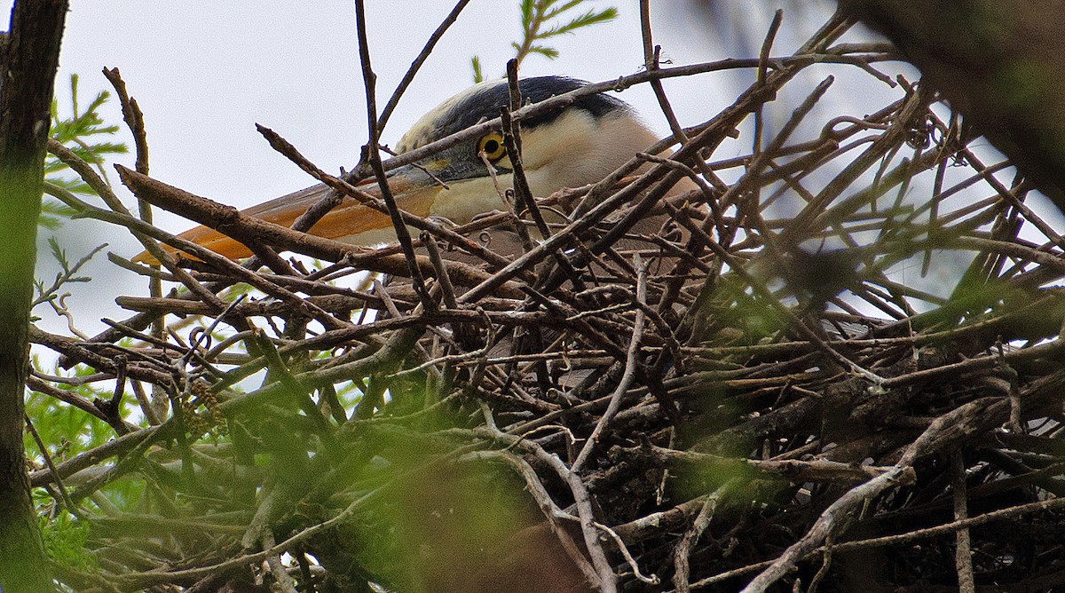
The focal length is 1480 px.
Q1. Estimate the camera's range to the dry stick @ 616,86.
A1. 67.1 cm

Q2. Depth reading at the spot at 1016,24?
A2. 44.6 cm

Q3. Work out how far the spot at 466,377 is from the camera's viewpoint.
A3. 69.6 cm

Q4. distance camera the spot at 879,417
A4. 66.1 cm

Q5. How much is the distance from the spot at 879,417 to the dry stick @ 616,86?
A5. 18.9 cm

